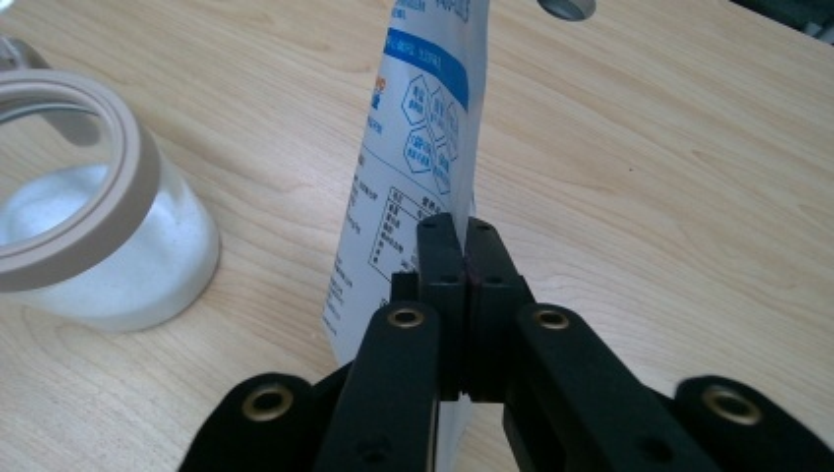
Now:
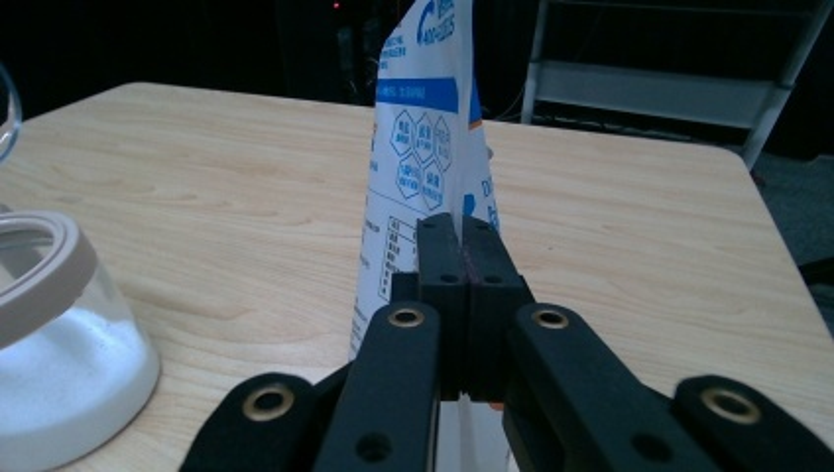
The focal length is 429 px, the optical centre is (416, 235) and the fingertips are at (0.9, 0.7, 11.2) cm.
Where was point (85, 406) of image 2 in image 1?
[162, 291]
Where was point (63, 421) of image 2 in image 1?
[146, 302]
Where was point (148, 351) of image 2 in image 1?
[210, 230]
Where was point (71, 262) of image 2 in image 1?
[134, 189]
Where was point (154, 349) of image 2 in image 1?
[212, 221]
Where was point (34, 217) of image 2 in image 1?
[82, 91]
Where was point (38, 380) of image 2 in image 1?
[119, 264]
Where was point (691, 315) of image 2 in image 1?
[744, 282]
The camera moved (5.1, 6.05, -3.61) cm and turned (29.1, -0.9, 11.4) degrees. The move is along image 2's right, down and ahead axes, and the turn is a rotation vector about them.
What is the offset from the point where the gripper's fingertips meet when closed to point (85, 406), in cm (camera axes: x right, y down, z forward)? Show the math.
Match in image 1: (162, 291)
Lens distortion: small
With the camera's turn undone = (162, 291) rotated by (-29.1, 0.9, -11.4) degrees = (149, 619)
Shift in y = 619 − 406 = 213 px
Pixels from centre = 619 − 235 = 384 px
Depth = (focal length × move down − pixels from centre × move ahead) ÷ shift = (429 × 6.05 − 384 × (-3.61)) ÷ 213 = (2595.45 − (-1386.24)) ÷ 213 = 3981.69 ÷ 213 = 18.7 cm
Right of the camera ≈ -14.6 cm
Down from the camera ≈ 7.5 cm
Offset = (right, down, depth) − fingertips = (-14.6, 7.5, 18.7) − (0.9, 0.7, 11.2) = (-15.5, 6.8, 7.5) cm
Would closing now pinch that exact spot? no
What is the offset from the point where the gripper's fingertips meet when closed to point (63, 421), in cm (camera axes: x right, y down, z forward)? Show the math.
Match in image 1: (146, 302)
Lens distortion: small
With the camera's turn undone = (146, 302) rotated by (-29.1, 0.9, -11.4) degrees = (127, 642)
Shift in y = 642 − 421 = 221 px
Pixels from centre = 642 − 235 = 407 px
Depth = (focal length × move down − pixels from centre × move ahead) ÷ shift = (429 × 6.05 − 407 × (-3.61)) ÷ 221 = (2595.45 − (-1469.27)) ÷ 221 = 4064.72 ÷ 221 = 18.4 cm
Right of the camera ≈ -15.3 cm
Down from the camera ≈ 8.1 cm
Offset = (right, down, depth) − fingertips = (-15.3, 8.1, 18.4) − (0.9, 0.7, 11.2) = (-16.2, 7.4, 7.2) cm
Would closing now pinch that exact spot? no
